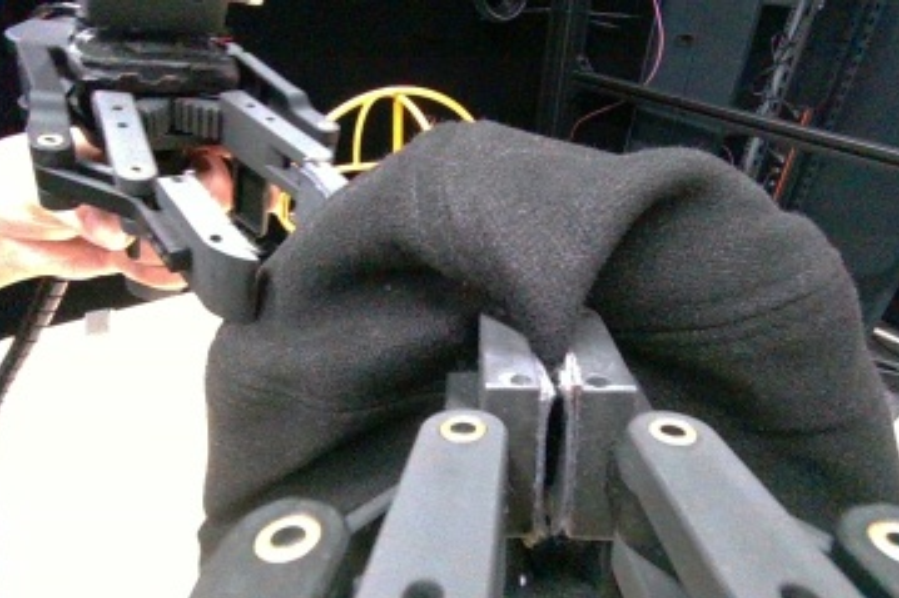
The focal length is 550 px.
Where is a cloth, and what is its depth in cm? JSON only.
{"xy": [519, 226], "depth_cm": 8.7}
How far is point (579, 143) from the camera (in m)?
1.578
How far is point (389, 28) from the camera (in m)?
1.225
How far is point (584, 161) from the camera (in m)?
0.094
